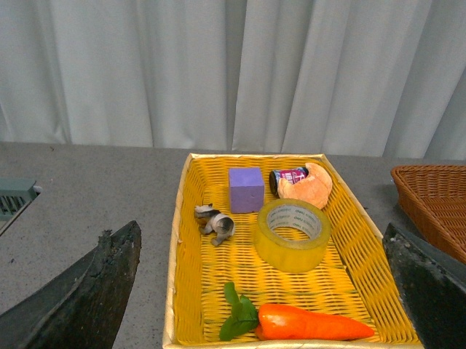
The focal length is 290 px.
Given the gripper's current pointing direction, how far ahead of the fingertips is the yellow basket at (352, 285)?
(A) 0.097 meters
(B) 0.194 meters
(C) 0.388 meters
(B)

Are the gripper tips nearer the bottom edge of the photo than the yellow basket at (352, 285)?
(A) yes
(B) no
(B)

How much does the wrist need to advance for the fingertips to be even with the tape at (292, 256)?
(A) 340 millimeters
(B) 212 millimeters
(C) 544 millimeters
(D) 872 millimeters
(B)

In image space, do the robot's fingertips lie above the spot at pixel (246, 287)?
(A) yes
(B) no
(A)

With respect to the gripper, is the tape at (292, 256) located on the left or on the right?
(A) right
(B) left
(A)

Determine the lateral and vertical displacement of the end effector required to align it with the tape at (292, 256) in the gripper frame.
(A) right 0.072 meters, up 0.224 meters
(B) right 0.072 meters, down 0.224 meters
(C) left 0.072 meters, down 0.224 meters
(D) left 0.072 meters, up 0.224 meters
(B)

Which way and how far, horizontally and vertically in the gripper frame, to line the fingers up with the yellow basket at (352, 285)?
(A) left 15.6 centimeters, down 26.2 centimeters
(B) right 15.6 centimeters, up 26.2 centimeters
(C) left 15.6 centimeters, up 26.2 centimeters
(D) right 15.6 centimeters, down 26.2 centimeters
(D)

